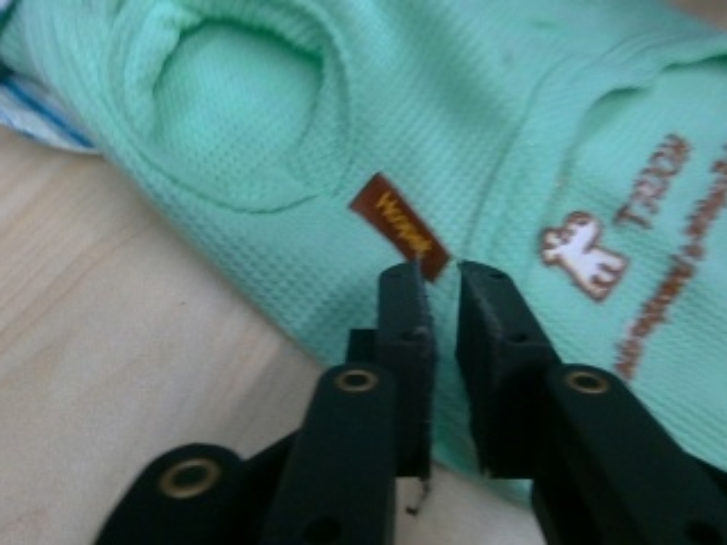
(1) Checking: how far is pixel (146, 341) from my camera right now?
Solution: The depth is 124 millimeters.
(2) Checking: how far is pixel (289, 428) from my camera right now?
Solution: The depth is 119 millimeters.
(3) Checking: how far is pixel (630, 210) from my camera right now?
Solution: The depth is 125 millimeters.
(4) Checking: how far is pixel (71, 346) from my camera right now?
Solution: The depth is 123 millimeters.
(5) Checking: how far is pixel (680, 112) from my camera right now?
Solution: The depth is 145 millimeters.
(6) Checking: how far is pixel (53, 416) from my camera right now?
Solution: The depth is 118 millimeters.
